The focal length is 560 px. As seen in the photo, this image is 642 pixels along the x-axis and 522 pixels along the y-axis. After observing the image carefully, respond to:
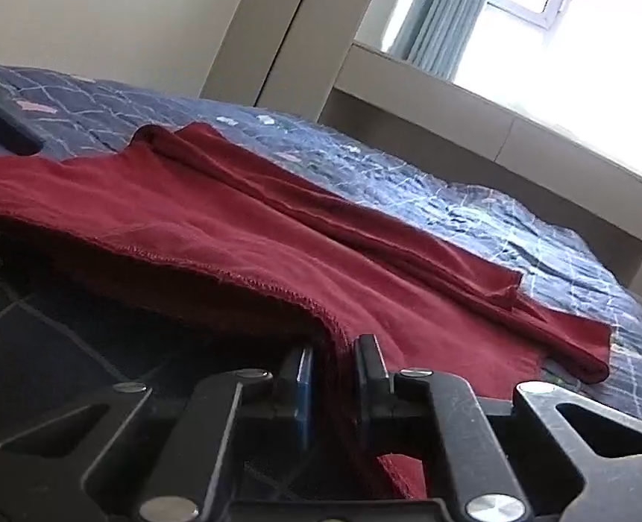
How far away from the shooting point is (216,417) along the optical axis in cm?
8.3

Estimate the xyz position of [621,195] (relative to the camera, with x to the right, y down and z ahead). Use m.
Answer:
(1.093, -0.222, 1.815)

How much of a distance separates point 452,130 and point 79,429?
6.751 ft

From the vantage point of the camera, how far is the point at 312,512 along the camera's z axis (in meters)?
0.059

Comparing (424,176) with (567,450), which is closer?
(567,450)

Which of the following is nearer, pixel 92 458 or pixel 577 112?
pixel 92 458

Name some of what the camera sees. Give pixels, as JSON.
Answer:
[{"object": "red garment", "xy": [290, 247]}, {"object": "bed", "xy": [476, 209]}]

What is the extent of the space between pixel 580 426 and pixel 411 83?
2.090 metres

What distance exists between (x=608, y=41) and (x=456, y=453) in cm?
272.6

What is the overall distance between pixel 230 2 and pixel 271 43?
0.833ft

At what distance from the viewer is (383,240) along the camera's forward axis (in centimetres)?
51.8

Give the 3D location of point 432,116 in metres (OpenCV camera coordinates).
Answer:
(0.417, -0.539, 2.021)

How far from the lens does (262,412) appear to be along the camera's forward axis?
95mm

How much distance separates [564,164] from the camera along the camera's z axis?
187.4 centimetres

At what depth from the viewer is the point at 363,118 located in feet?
7.529

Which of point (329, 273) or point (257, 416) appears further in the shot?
point (329, 273)

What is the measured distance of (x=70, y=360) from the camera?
0.657ft

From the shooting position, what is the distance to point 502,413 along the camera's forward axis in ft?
0.296
